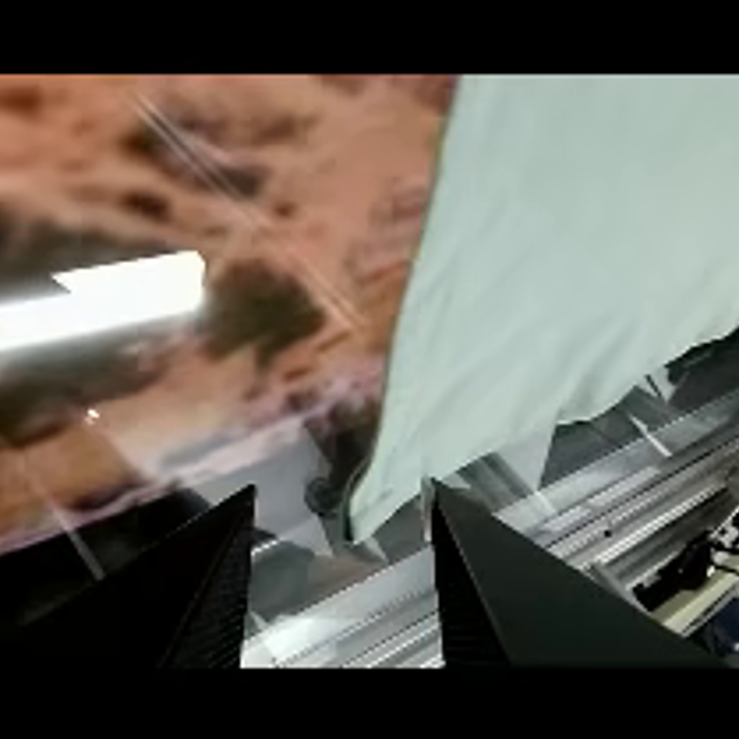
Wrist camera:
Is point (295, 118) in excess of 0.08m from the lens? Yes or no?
yes

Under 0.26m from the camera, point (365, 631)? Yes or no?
no

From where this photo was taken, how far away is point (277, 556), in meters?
0.30m

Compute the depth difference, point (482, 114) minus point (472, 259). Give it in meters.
-0.04m

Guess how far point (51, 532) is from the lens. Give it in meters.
0.21m

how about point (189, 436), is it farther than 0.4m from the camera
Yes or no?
no

